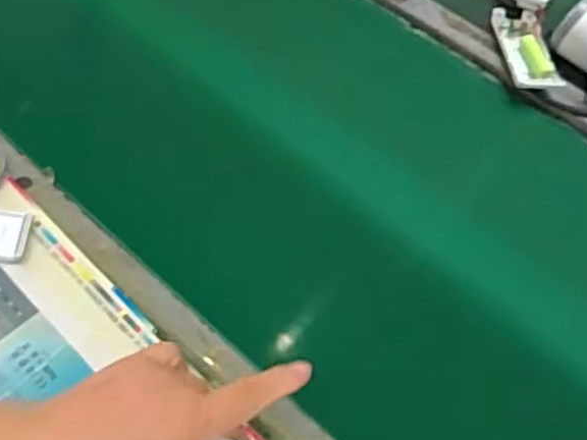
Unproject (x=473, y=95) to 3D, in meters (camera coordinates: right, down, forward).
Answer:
(0.160, -0.114, 0.729)

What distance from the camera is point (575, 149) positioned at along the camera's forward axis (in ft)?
2.360

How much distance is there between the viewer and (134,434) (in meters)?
0.358

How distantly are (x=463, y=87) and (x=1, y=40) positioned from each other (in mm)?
458

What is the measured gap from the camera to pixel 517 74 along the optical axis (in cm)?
74.3

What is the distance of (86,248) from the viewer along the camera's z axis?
0.523m

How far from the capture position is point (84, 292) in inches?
19.61

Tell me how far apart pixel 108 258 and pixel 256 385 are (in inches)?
6.85

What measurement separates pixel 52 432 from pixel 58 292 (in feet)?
0.519

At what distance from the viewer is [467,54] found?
0.770m

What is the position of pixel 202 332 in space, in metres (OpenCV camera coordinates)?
(-0.061, 0.075, 0.508)

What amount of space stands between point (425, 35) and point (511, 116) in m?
0.121

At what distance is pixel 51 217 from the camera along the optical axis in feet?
1.736

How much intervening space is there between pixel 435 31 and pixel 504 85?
90 mm

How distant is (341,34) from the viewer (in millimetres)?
737

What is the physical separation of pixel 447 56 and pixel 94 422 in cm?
53.5

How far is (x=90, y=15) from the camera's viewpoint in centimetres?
71.8

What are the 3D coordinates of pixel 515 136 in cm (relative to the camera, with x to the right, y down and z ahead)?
(19.1, -7.4, 71.0)
